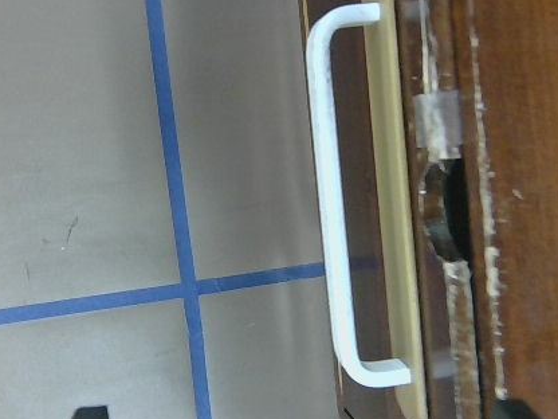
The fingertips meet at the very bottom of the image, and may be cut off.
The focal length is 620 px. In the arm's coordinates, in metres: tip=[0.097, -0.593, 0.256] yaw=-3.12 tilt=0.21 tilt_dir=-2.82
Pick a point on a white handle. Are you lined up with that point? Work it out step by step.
White handle: pixel (388, 372)
Going straight down, the gripper lands at: (192, 260)
Error right in the picture: about 0.069 m
Error up in the picture: about -0.029 m
Picture right, in the arm's axes = (cos(yaw), sin(yaw)) = (cos(-3.12), sin(-3.12)) = (-1.000, -0.022)
Picture up, in the arm's axes = (-sin(yaw), cos(yaw)) = (0.022, -1.000)
Move = error right * picture right + error up * picture up = 0.069 * (-1.000, -0.022) + (-0.029) * (0.022, -1.000) = (-0.070, 0.027) m
New position = tip + move = (0.097, -0.593) + (-0.070, 0.027) = (0.027, -0.566) m
Distance to move = sqrt((-0.070)^2 + 0.027^2) = 0.075 m
Lined up (within 0.02 m)? 0.075 >= 0.02, so no
